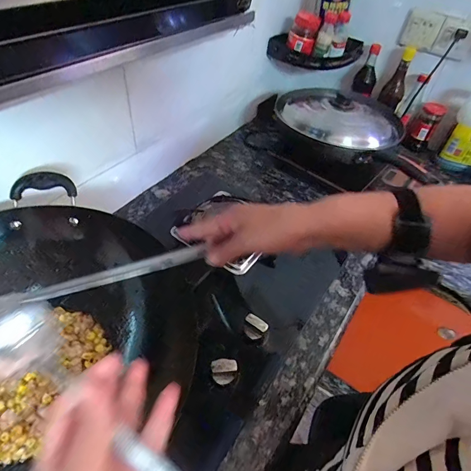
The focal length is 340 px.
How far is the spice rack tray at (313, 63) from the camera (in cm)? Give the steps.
Opposite edges: (266, 48), (362, 54)
Real span ≈ 30.1 cm
Apparent span = √((362 − 266)² + (54 − 48)²) = 96 px
Depth = focal length × real span ÷ apparent span = 340 × 30.1 ÷ 96 = 106.6 cm
